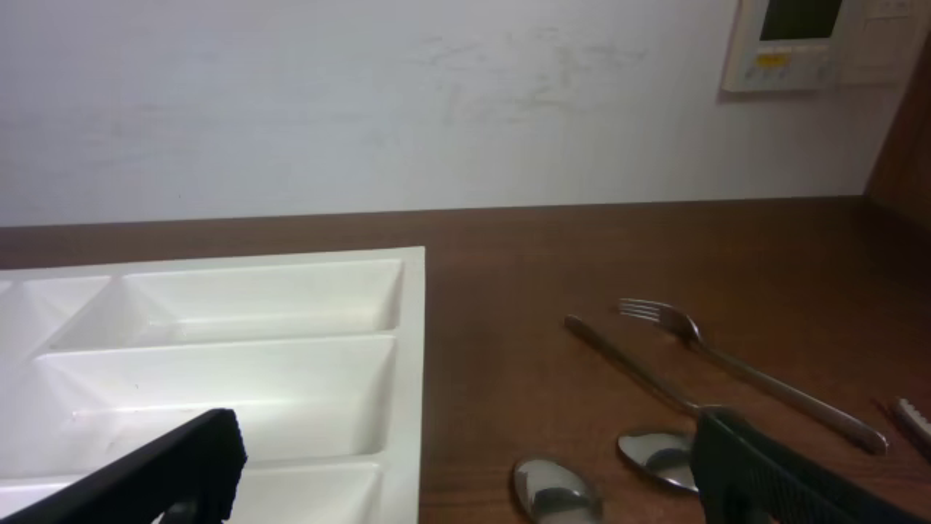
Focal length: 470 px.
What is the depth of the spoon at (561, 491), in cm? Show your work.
Real size ≈ 4.6 cm
Endpoints: (515, 491), (595, 491)
Size in the image = 595 - 515 = 80 px
Depth = focal length * real size / size in the image = 470 * 4.6 / 80 = 27.0 cm
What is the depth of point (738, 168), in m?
0.597
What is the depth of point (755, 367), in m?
0.350
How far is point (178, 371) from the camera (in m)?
0.320
